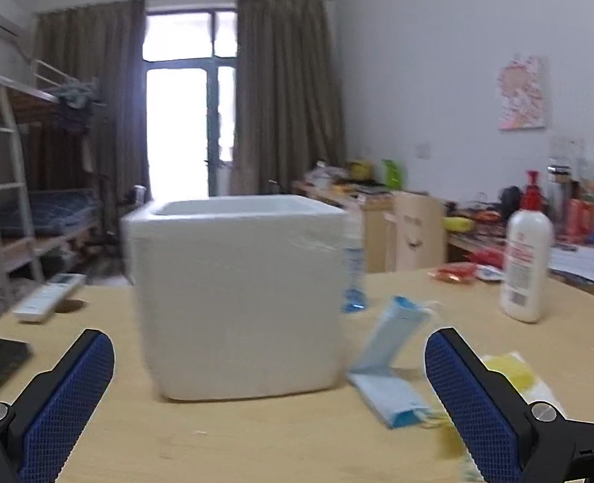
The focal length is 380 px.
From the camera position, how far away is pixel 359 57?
309.7cm

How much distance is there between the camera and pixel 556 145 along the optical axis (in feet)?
3.807

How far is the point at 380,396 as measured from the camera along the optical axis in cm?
29.5

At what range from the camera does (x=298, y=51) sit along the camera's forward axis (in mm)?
3543

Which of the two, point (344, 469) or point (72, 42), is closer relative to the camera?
point (344, 469)

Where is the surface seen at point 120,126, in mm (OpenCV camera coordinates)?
(-1741, -1129, 3330)

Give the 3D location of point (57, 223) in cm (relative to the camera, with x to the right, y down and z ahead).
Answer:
(-191.7, -12.8, 260.4)

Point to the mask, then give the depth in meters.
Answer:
(384, 359), 0.343 meters

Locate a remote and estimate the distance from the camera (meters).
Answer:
[48, 297], 0.463 meters

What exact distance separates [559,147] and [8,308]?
242.5 cm

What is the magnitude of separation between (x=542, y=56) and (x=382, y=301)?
1317mm

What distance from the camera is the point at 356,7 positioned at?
2.957 metres

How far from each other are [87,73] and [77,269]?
199.3cm

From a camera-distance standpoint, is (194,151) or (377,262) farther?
(194,151)

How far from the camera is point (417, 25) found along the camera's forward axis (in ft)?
6.687

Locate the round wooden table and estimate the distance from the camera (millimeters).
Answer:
(241, 463), 231 millimeters

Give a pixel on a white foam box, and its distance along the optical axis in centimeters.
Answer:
(244, 294), 28.8 centimeters

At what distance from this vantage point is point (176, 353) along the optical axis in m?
0.286

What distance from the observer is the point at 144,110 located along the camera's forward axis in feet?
11.136

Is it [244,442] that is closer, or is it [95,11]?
[244,442]

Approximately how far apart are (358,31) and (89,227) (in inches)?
121.01
